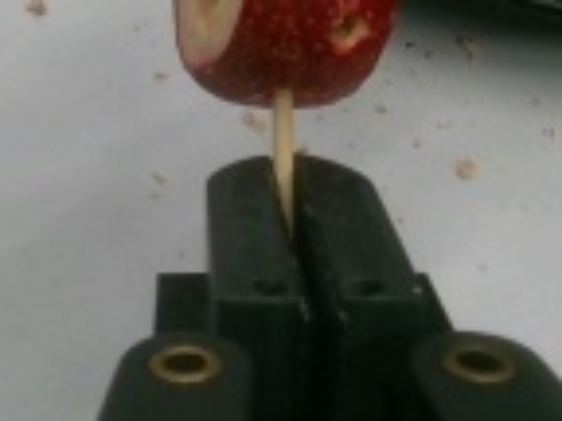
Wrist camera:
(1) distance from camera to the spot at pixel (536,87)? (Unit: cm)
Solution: 19.6cm
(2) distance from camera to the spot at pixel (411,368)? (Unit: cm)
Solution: 7.2cm
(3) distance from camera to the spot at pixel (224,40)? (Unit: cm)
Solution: 9.0cm
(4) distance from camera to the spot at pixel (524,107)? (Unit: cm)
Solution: 19.1cm
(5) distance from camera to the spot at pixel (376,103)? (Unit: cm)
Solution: 18.3cm
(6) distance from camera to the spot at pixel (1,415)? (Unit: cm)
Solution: 13.1cm
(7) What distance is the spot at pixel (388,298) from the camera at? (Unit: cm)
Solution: 7.8cm
